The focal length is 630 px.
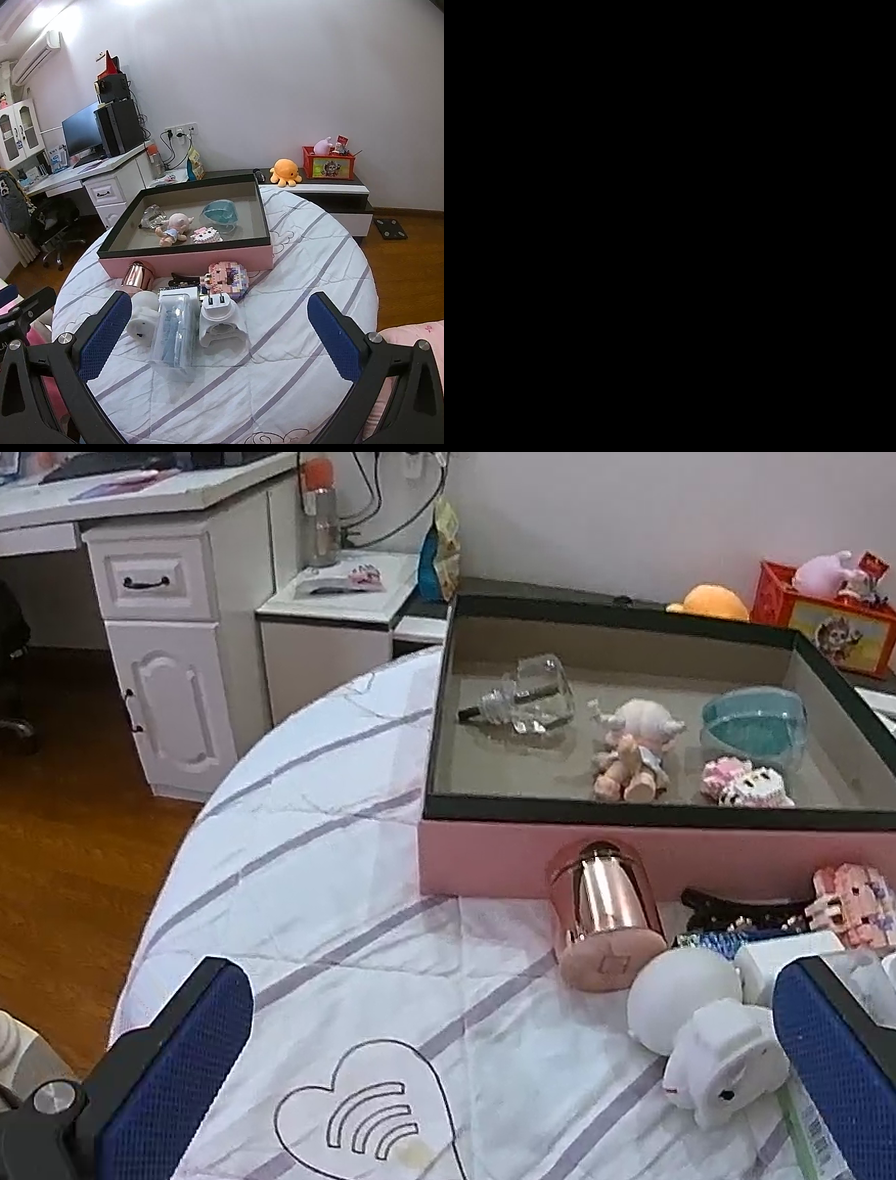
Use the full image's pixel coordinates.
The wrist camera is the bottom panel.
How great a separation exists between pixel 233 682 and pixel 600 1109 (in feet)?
3.905

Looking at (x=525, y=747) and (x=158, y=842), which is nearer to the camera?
(x=525, y=747)

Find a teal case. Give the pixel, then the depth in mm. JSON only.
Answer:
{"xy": [755, 731], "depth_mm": 349}

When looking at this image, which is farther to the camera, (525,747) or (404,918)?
(525,747)

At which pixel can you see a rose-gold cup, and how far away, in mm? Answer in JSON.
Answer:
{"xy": [610, 916], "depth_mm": 238}

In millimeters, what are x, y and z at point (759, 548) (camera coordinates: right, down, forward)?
(744, -640, 1284)

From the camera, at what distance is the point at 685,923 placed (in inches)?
11.28

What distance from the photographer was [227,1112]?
20.8 cm

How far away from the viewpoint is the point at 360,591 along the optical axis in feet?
4.189

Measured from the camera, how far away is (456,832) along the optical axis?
275 millimetres

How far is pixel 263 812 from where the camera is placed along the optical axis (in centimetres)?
33.4

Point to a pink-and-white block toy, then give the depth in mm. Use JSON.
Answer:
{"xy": [748, 783], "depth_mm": 322}

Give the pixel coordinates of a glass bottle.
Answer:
(528, 701)

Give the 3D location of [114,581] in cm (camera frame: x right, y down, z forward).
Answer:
(-67.3, -44.9, 106.2)

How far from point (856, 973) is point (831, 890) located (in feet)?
0.190

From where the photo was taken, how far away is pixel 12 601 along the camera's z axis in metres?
1.421

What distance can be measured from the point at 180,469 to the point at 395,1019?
1.302 m

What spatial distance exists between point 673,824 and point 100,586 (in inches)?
48.33

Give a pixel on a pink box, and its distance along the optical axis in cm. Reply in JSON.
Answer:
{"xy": [676, 859], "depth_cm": 27.9}

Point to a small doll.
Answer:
(636, 747)

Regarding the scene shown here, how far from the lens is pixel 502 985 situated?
25.8 cm

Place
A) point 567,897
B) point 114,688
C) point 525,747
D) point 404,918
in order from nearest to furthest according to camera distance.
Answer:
point 567,897, point 404,918, point 525,747, point 114,688

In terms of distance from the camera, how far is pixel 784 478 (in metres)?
1.159
